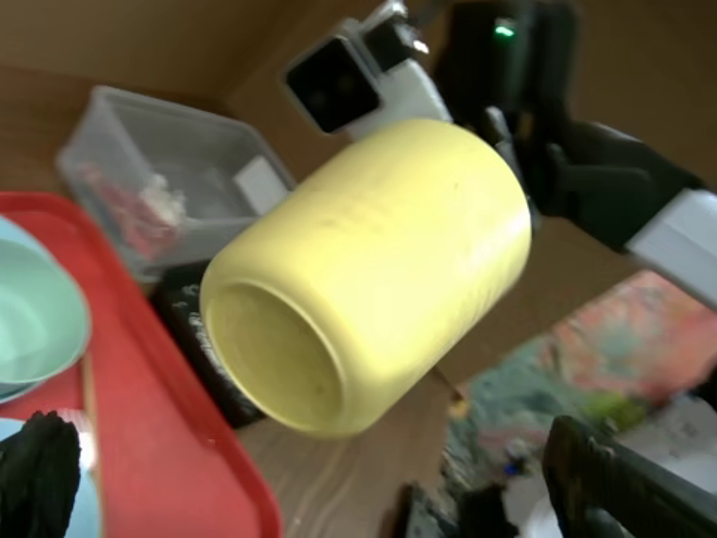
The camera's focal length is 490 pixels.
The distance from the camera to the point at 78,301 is 36.7 cm.
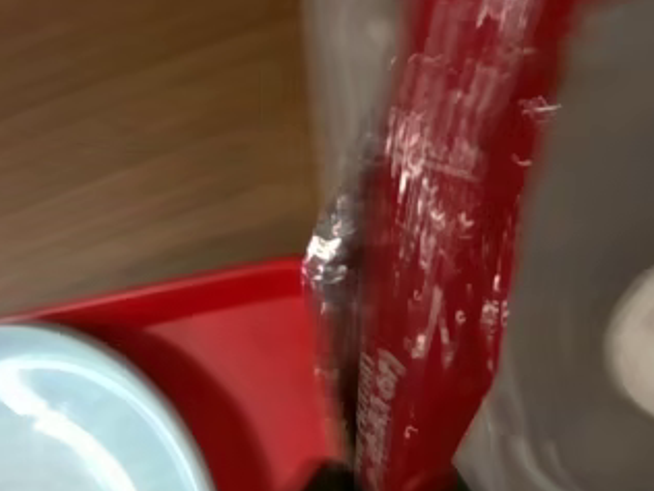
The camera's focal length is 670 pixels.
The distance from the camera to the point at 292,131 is 26.9 cm.
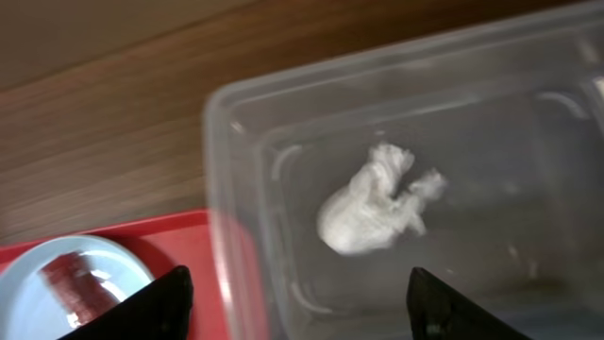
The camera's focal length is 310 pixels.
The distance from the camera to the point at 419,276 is 8.7 cm.
